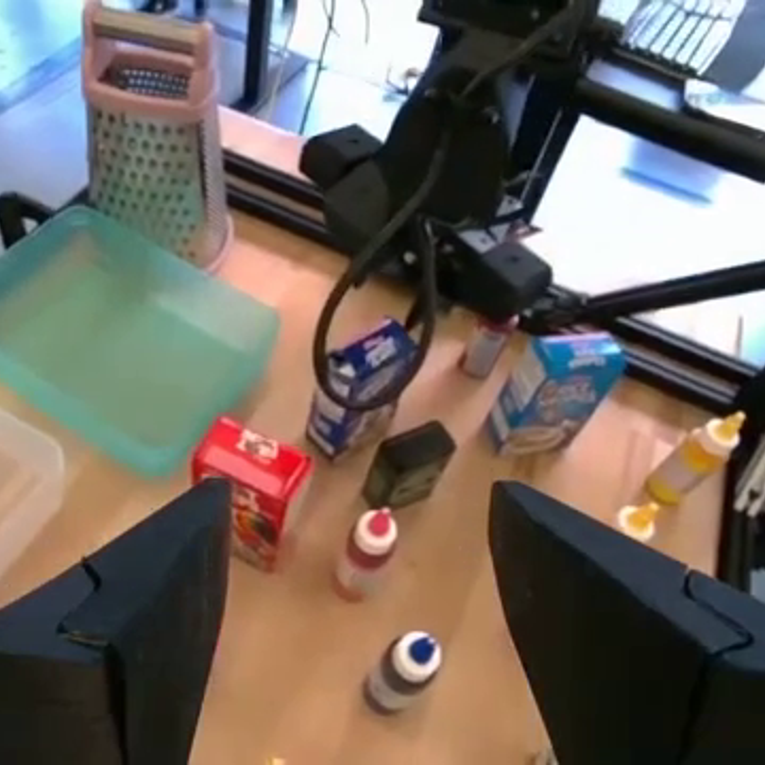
1. Along the gripper's pointing direction, how far is the fingertip plane from the red box @ column 256, row 487 in centimeters?
31.0
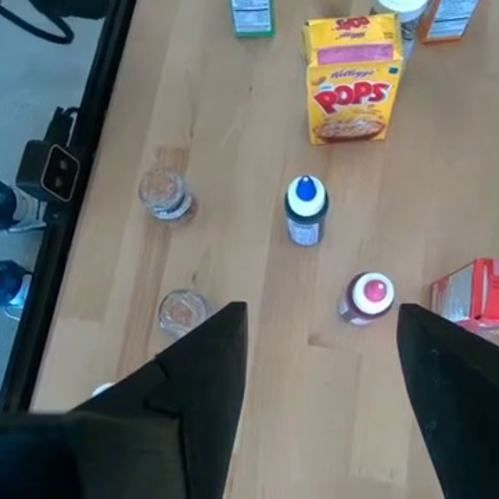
2. Along the gripper's pointing direction, how far is the fingertip plane from the pink-capped bottle @ column 370, row 294 in centimeters?
18.0
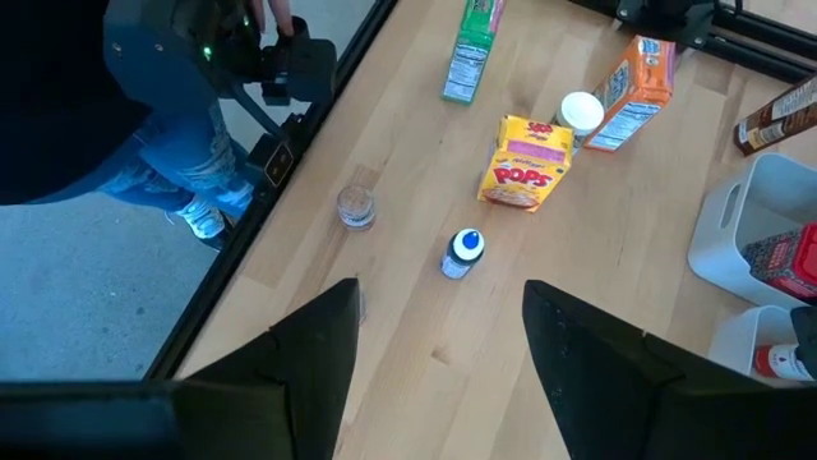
3. Along the gripper's pointing direction, how far is the fingertip plane from the blue-capped bottle @ column 462, row 251 in centimeters?
25.8
